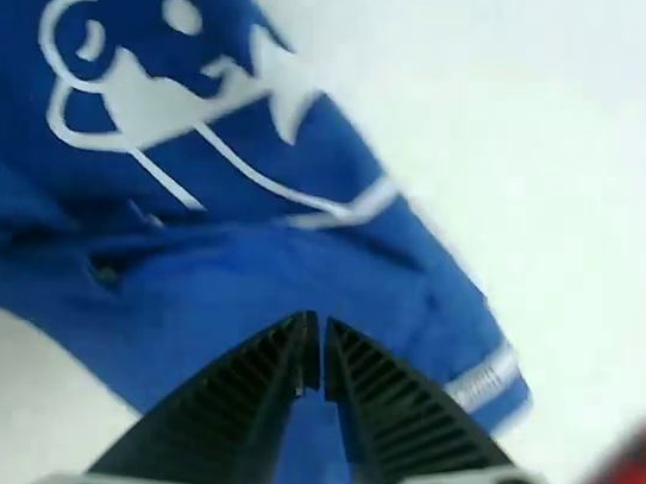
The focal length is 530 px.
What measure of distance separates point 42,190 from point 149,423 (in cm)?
10.1

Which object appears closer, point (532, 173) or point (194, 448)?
point (194, 448)

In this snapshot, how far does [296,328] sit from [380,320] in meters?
0.054

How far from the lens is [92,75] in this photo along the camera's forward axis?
161 millimetres

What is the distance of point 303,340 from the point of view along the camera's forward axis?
124 mm

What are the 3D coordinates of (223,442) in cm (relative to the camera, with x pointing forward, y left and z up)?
(8.8, 1.6, -3.3)

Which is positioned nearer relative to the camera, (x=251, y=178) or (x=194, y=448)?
(x=194, y=448)

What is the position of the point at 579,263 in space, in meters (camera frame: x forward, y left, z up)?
(0.185, -0.090, -0.008)

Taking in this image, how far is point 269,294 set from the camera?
0.570 ft

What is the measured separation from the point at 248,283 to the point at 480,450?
10.3 centimetres

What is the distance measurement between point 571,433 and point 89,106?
0.200 m

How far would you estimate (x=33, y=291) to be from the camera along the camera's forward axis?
0.164 metres

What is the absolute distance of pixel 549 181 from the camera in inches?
7.05

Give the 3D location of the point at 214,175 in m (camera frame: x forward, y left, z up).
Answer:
(0.169, 0.034, 0.021)

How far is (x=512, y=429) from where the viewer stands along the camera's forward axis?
7.68 inches

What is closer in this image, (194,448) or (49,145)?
(194,448)

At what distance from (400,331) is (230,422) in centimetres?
9.1

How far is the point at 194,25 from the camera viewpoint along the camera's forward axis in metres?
0.159

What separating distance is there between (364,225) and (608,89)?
92 millimetres

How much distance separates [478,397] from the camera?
0.179m

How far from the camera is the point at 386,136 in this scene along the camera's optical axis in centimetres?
17.1
